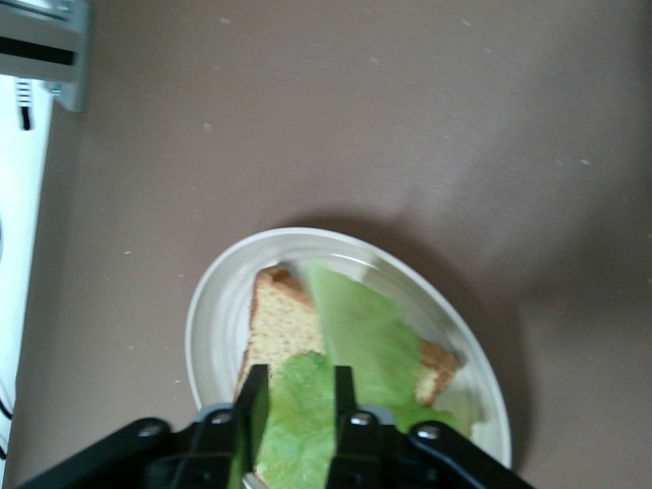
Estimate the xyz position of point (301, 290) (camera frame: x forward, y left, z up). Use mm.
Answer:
(211, 15, -24)

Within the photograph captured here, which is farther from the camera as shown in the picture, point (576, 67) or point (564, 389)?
point (564, 389)

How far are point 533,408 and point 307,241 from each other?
135 mm

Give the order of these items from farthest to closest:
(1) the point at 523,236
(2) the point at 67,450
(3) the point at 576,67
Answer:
1. (2) the point at 67,450
2. (1) the point at 523,236
3. (3) the point at 576,67

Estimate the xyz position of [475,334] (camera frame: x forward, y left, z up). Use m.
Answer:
(0.191, -0.071, -0.043)

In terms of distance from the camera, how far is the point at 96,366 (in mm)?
381

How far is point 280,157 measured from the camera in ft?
0.733

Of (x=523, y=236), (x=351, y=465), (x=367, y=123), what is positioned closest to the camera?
(x=351, y=465)

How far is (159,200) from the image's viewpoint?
282 mm

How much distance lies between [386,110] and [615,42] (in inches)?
3.54

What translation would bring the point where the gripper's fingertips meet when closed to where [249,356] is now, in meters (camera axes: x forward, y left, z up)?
(0.069, 0.036, -0.005)

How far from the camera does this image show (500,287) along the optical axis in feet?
0.592

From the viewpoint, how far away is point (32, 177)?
36.9 cm

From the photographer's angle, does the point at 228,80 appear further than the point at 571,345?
Yes

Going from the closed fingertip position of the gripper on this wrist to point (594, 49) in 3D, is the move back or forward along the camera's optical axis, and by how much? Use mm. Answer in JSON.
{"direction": "back", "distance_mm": 19}

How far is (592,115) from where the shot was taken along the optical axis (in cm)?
15.0

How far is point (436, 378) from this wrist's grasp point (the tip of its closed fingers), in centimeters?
6.2

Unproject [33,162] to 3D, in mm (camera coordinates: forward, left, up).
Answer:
(360, 273, 77)

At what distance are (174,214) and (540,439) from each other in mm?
256

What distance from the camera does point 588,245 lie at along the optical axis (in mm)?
160

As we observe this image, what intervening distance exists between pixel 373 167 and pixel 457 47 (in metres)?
0.064

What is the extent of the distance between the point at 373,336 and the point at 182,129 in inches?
7.23

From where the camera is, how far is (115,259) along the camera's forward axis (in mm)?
326

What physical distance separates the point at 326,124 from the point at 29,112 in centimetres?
25.2

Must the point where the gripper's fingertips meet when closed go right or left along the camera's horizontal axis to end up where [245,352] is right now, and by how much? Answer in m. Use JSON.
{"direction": "left", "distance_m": 0.039}

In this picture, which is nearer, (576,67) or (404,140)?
(576,67)

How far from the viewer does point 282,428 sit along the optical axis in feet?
0.673
